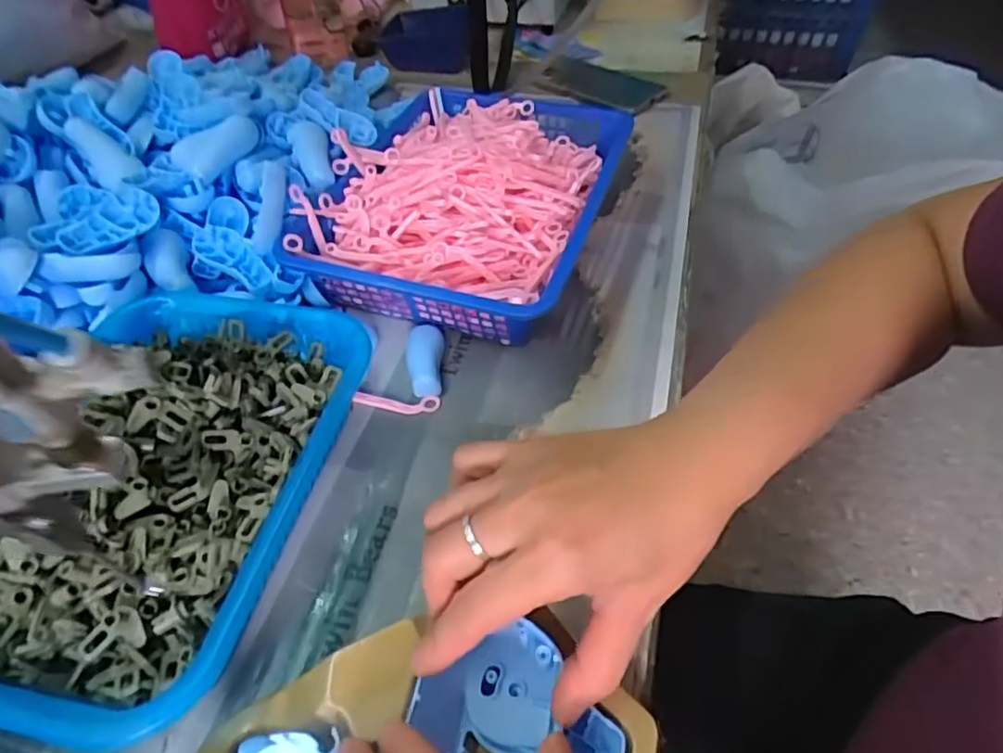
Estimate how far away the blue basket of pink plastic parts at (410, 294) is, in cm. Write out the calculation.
Edge pixels: (284, 217), (567, 282)
Real size ≈ 24.6 cm
Size in pixels = √((567 - 284)² + (282 - 217)²) = 290 px
Focal length ≈ 620 px
Depth = focal length · real size / size in pixels = 620 · 24.6 / 290 = 52.6 cm
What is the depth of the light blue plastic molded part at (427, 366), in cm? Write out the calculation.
Edge pixels: (424, 324), (424, 398)
Real size ≈ 5.3 cm
Size in pixels = 398 - 324 = 74 px
Depth = focal length · real size / size in pixels = 620 · 5.3 / 74 = 44.4 cm
